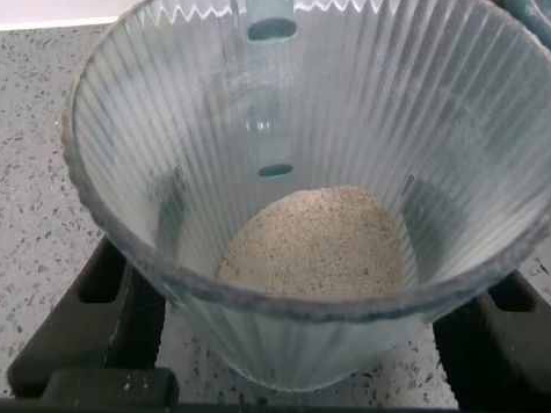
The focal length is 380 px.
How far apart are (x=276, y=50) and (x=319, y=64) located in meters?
0.015

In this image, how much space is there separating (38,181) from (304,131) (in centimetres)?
13.8

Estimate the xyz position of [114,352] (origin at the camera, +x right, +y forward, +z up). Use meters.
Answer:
(-0.030, 0.068, -0.027)

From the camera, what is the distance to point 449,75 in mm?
103

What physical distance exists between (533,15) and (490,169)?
0.061 meters

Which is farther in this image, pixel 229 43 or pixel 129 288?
pixel 229 43

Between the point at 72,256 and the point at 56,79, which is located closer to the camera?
the point at 72,256

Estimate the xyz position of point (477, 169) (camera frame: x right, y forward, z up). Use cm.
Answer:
(5.2, 9.9, 0.9)

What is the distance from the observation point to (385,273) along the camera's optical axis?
0.148 metres

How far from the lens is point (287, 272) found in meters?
0.153

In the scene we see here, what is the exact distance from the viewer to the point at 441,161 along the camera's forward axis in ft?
0.375

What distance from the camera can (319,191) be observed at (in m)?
0.169

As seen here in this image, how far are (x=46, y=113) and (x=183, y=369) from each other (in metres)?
0.165

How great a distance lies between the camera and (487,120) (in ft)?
0.310

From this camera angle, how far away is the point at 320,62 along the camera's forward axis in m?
0.124

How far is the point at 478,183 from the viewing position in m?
0.098

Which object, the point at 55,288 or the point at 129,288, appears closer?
the point at 129,288
